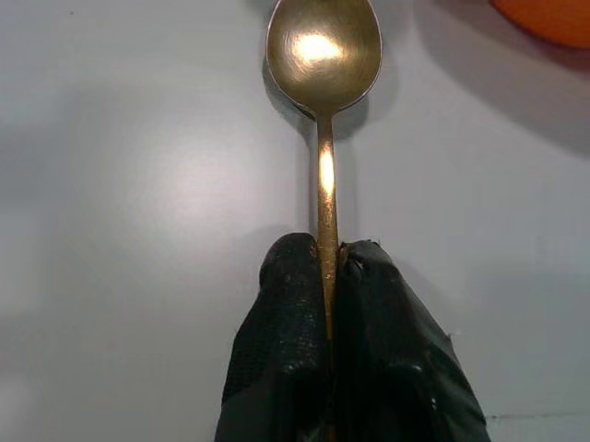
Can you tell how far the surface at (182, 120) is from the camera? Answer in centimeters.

11.3 cm

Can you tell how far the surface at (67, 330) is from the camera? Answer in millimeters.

97 mm

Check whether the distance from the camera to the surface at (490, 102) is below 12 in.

yes

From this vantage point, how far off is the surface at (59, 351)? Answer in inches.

3.7 in

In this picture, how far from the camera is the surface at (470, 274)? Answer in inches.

4.4 in

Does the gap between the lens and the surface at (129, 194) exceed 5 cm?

yes

